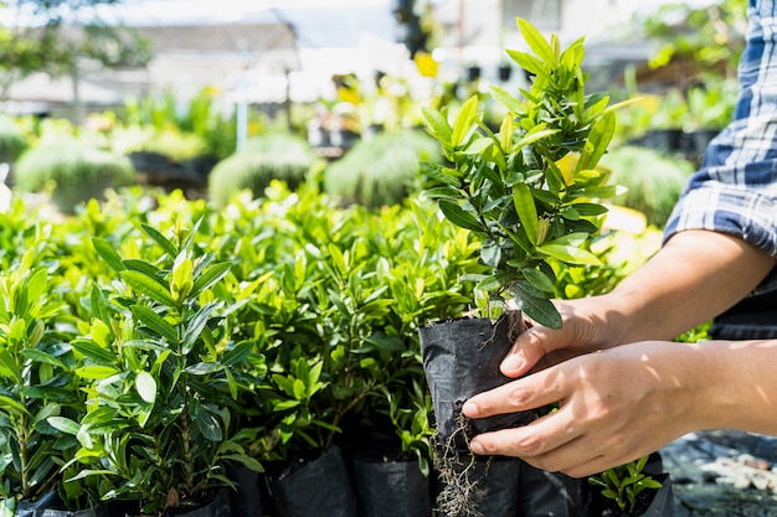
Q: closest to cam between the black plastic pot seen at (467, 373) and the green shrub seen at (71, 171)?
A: black plastic pot
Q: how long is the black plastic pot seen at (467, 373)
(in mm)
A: 89
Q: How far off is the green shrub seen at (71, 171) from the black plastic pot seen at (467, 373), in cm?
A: 288.8
